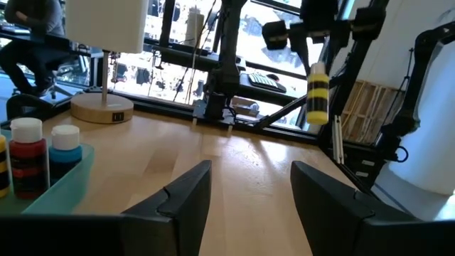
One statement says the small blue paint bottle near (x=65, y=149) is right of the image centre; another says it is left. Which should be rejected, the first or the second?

the first

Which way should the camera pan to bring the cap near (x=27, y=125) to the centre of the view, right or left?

left

